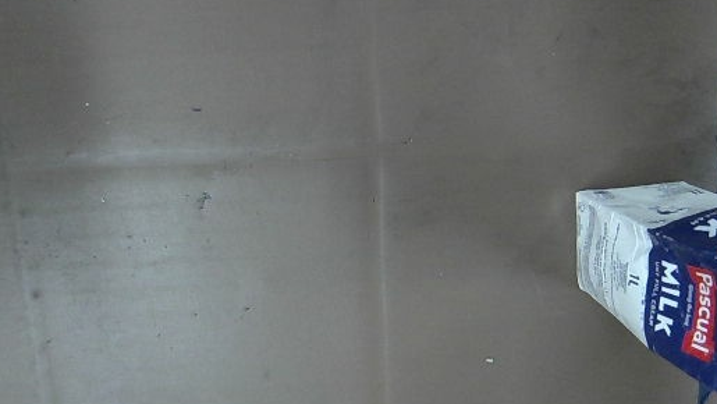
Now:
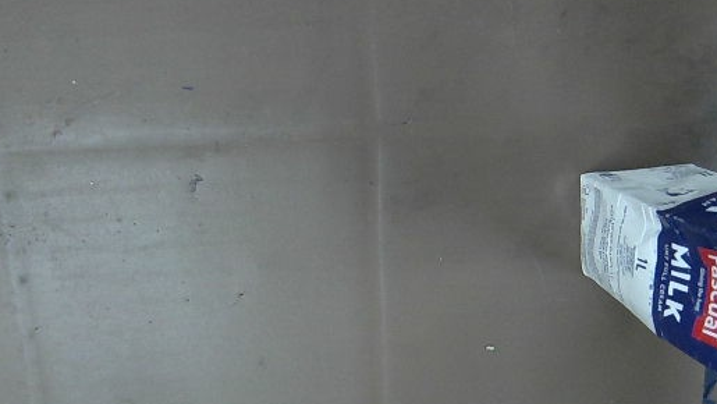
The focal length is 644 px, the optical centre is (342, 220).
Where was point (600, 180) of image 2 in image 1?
[594, 198]
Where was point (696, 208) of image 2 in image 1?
[685, 227]
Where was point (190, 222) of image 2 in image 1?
[198, 238]
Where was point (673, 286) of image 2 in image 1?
[663, 301]
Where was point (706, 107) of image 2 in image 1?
[697, 127]
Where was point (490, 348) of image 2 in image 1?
[490, 361]
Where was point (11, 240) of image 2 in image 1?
[25, 256]
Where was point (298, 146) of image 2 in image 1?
[303, 165]
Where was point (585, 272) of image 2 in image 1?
[581, 286]
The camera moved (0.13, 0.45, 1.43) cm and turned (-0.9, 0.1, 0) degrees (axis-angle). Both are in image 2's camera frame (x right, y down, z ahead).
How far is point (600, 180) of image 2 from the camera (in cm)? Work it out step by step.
Match in image 1: (594, 198)
Lens distortion: small
Without the rotation = (594, 198) rotated by (0.9, -0.1, 0) degrees = (593, 188)
Shift in y = 188 - 180 = 8 px, too small to triangulate
Estimated depth ~ 40.4 cm
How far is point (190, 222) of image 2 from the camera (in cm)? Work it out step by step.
Match in image 1: (198, 238)
Lens distortion: small
Without the rotation = (198, 238) rotated by (0.9, -0.1, 0) degrees = (197, 228)
Shift in x = 197 - 190 = 7 px, too small to triangulate
Estimated depth ~ 43.3 cm
